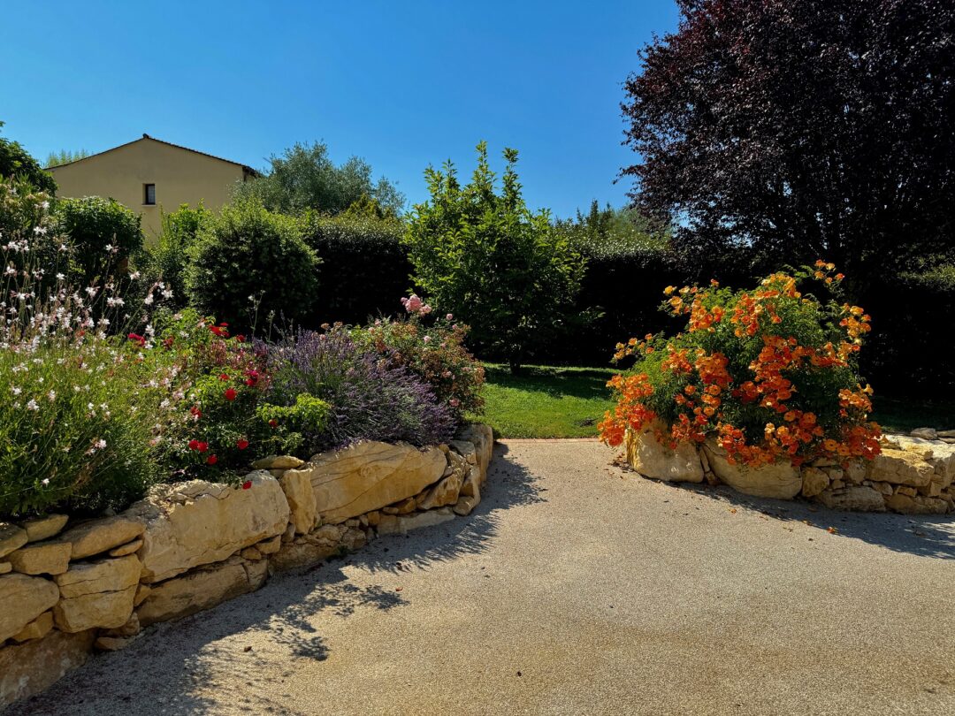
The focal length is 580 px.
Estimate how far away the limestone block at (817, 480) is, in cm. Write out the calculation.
Opposite edges: (811, 466), (811, 498)
Physical span ≈ 24.9 cm
Apparent span = 498 - 466 = 32 px
Distance = focal length × physical span / apparent span = 580 × 24.9 / 32 = 451.3 cm
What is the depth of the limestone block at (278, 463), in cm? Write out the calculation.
Opposite edges: (252, 462), (305, 462)
Physical span ≈ 31.2 cm
Apparent span = 305 - 252 = 53 px
Distance = focal length × physical span / apparent span = 580 × 31.2 / 53 = 341.4 cm
